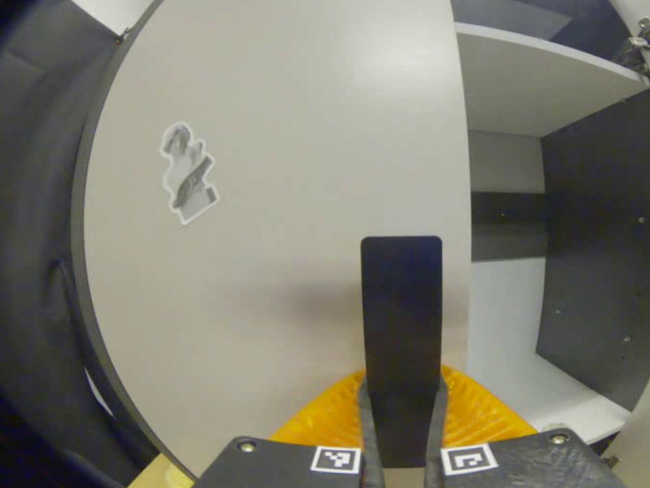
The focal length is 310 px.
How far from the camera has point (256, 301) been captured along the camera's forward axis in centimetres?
16.8

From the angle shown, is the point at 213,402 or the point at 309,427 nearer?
the point at 309,427

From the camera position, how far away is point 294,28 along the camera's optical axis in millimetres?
153

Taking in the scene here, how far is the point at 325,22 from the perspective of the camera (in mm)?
151

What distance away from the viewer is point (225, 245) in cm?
16.7

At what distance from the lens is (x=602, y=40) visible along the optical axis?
16.6 cm

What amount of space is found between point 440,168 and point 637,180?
0.270m

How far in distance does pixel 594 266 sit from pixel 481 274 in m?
0.170

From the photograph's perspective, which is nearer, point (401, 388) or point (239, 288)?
point (401, 388)

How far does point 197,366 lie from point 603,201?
45.8cm

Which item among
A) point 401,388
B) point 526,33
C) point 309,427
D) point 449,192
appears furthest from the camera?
point 526,33

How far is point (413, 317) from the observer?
108 mm

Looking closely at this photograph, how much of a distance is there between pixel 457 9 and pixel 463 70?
0.622ft

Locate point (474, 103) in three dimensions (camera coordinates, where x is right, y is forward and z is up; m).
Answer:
(0.172, 0.296, 0.193)

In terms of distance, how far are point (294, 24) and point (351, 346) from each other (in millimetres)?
233

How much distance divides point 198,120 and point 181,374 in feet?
0.615

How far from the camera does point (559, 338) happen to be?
353mm

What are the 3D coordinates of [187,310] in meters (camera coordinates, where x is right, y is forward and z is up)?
(-0.088, 0.174, -0.047)

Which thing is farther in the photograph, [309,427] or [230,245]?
[230,245]

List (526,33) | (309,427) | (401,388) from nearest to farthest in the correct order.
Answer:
1. (309,427)
2. (401,388)
3. (526,33)

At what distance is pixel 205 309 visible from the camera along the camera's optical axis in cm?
17.2

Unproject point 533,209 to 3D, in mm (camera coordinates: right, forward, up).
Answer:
(315, 381, 56)

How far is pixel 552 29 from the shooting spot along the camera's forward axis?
0.238 meters
